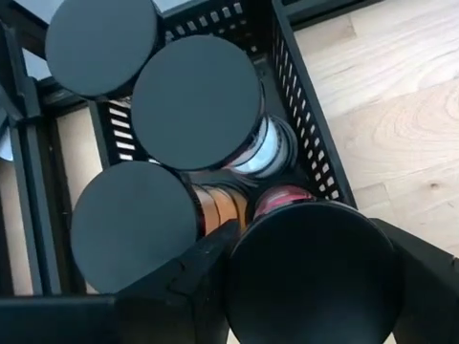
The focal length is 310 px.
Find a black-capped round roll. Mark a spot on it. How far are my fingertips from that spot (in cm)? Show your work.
Where the fingertips would meet: pixel (301, 229), depth ≈ 11.0 cm
Black-capped round roll: pixel (314, 272), depth ≈ 7.8 cm
Forward = object depth - fingertip depth = 7.8 - 11.0 = -3.2 cm
Right of the fingertips ≈ 0.0 cm
Down from the fingertips ≈ 0.5 cm
Total distance = √(forward² + right² + down²) = √((-3.2)² + 0.0² + 0.5²) = 3.2 cm
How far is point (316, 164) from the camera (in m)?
0.169
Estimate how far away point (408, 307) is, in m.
0.077
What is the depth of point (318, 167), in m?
0.163
